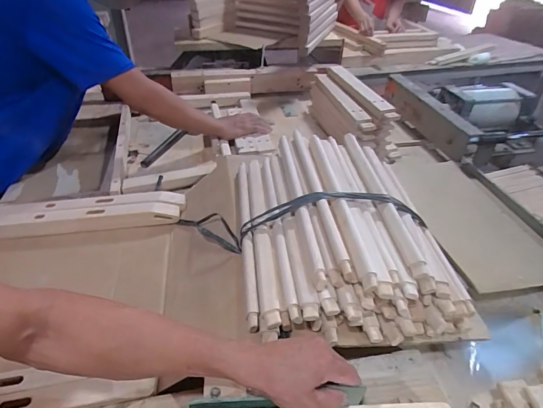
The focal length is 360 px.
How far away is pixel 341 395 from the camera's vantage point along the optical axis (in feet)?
1.363

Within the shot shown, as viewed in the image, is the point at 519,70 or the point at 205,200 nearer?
the point at 205,200

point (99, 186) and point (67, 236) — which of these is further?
point (99, 186)

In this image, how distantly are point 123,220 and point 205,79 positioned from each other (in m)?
0.727

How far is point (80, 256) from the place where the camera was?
726mm

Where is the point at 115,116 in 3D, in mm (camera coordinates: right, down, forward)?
(-507, -283, 1161)

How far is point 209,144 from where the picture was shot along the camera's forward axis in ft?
3.601

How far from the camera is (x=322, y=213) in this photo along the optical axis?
1.957 feet

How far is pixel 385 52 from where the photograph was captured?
1.841 m

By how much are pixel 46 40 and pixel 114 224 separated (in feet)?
1.329

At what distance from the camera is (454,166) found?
3.259ft

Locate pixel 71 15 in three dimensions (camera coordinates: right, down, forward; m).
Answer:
(-0.409, -0.386, 0.732)

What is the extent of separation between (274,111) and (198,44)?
1.352 feet

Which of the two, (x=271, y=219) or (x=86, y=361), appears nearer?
(x=86, y=361)

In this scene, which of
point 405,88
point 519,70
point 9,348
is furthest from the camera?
point 519,70

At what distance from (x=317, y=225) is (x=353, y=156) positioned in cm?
28.1

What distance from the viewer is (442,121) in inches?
42.90

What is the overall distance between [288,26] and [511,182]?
1620 mm

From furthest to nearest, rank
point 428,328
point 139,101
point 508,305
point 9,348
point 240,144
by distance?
point 240,144, point 139,101, point 508,305, point 428,328, point 9,348

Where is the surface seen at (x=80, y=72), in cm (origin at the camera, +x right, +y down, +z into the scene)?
(-42.0, -28.9, 78.8)

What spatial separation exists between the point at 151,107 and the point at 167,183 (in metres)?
0.184

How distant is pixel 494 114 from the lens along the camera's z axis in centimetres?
119.8

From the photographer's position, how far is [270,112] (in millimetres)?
1291
